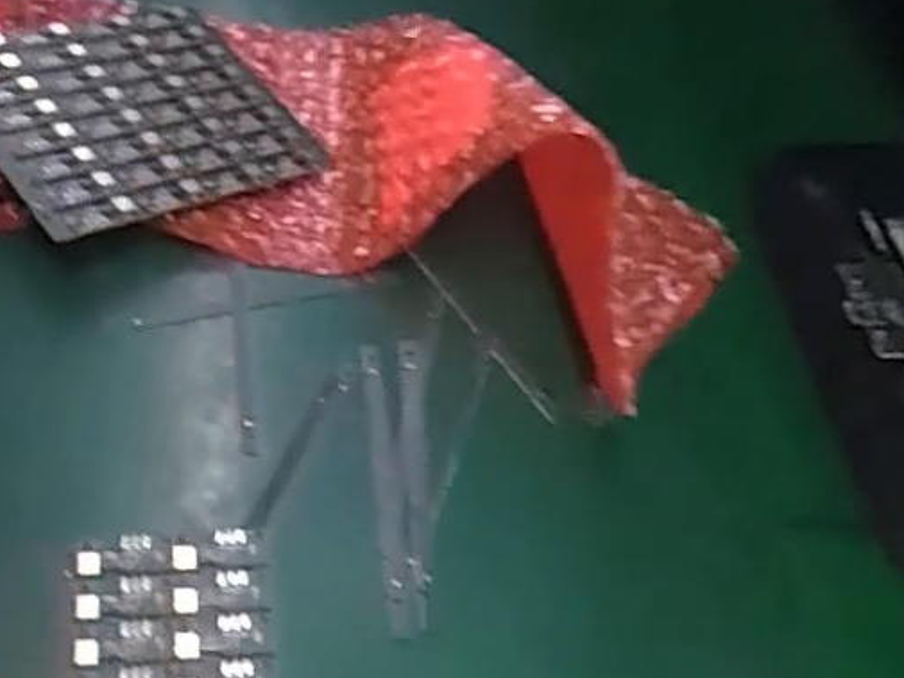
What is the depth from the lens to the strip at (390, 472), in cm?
28.9
